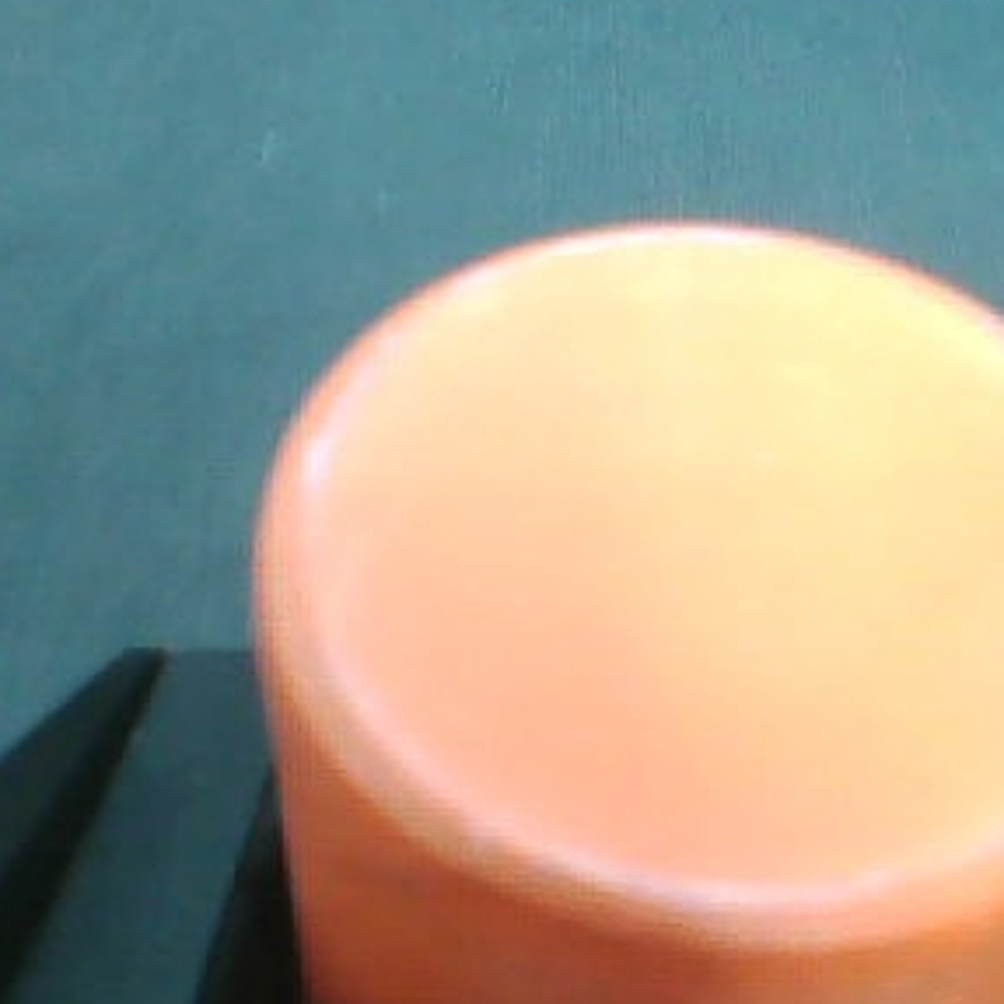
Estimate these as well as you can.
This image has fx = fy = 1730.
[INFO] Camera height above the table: 37.5 cm
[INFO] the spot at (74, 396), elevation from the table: 0.0 cm
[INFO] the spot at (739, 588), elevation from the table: 30.2 cm
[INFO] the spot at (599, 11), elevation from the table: 0.0 cm
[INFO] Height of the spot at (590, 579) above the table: 30.2 cm
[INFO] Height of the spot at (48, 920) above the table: 28.8 cm
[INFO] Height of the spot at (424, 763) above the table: 30.4 cm
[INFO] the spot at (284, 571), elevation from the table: 30.2 cm
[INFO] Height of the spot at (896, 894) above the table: 30.4 cm
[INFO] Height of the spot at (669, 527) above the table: 30.1 cm
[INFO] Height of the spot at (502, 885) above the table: 30.2 cm
